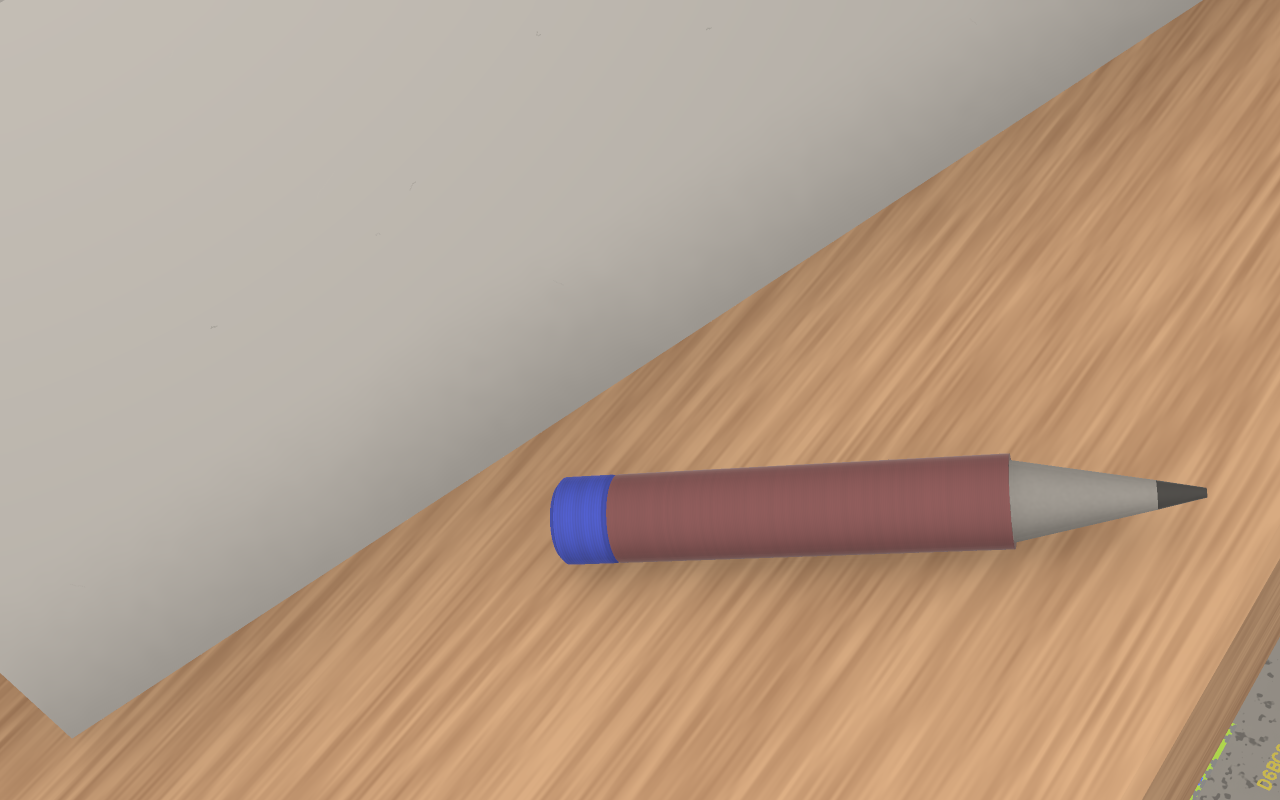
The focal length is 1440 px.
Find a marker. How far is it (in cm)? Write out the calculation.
Pixel: (840, 508)
Opposite edges: (550, 517), (1206, 494)
Span in pixels = √((1206 − 550)² + (517 − 494)²) = 656 px
Real span ≈ 10.5 cm
Depth = focal length × real span / span in pixels = 1440 × 10.5 / 656 = 23.0 cm
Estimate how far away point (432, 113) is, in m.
0.230
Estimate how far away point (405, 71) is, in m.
0.224
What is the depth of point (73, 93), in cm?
19.9
